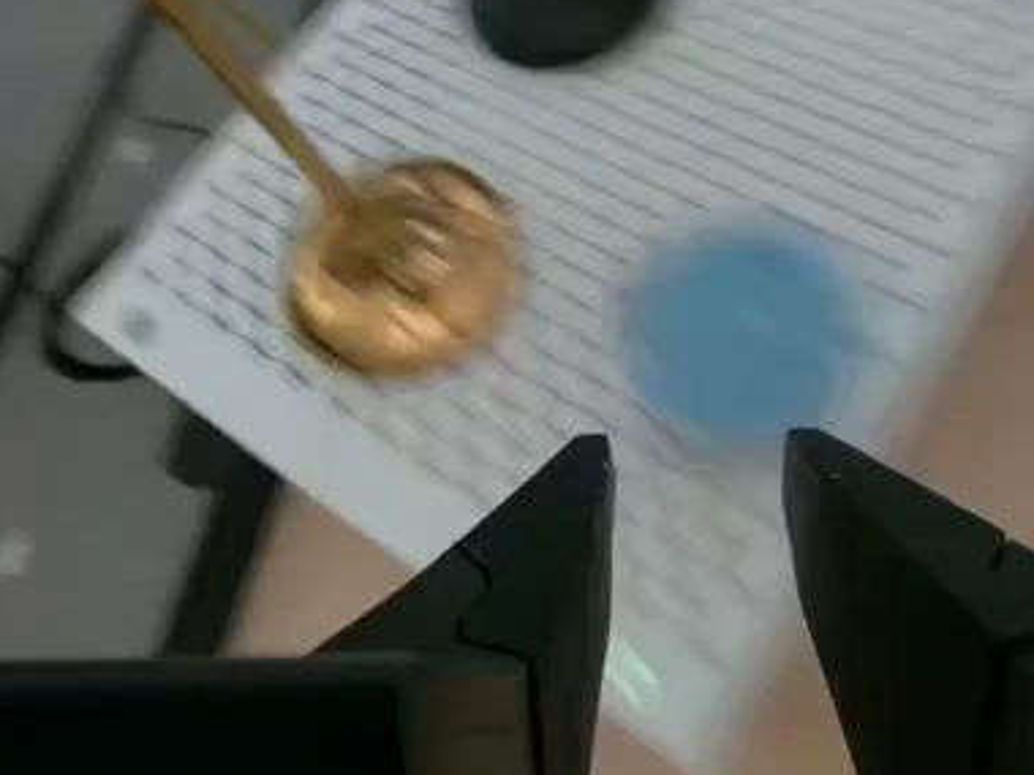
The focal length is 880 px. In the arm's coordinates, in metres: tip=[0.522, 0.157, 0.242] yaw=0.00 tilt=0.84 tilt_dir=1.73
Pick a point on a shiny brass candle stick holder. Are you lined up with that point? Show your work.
Shiny brass candle stick holder: at (404, 267)
Where the gripper would land if lowered vertically: (734, 592)
Gap right in the image ≈ -0.079 m
Gap up in the image ≈ 0.081 m
Image right, in the arm's axes = (cos(yaw), sin(yaw)) = (cos(0.00), sin(0.00)) = (1.000, 0.000)
Image up, in the arm's axes = (-sin(yaw), cos(yaw)) = (0.000, 1.000)
Move = gap right × image right + gap up × image up = -0.079 × (1.000, 0.000) + 0.081 × (0.000, 1.000) = (-0.079, 0.081) m
Target = tip + move = (0.522, 0.157) + (-0.079, 0.081) = (0.443, 0.238) m
Length of the move = √((-0.079)² + 0.081²) = 0.113 m
Lined up (within 0.02 m)? 0.113 ≥ 0.02, so no
